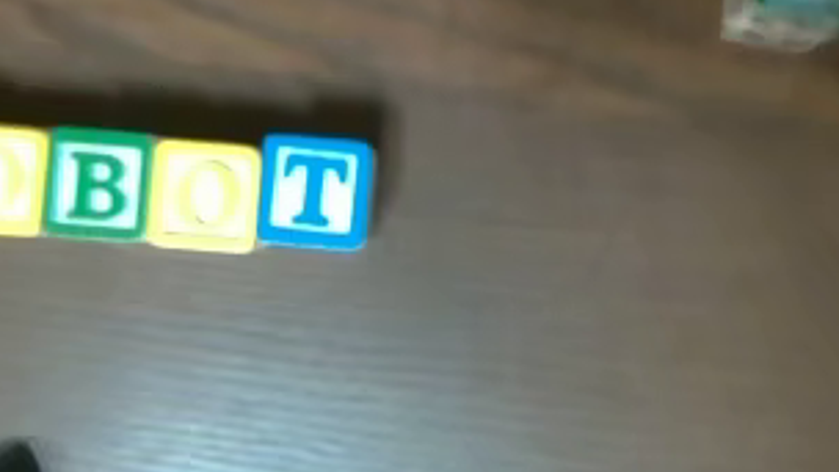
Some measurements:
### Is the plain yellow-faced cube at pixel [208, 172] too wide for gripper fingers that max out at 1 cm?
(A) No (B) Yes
B

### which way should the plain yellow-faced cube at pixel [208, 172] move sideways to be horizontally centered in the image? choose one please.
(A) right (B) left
A

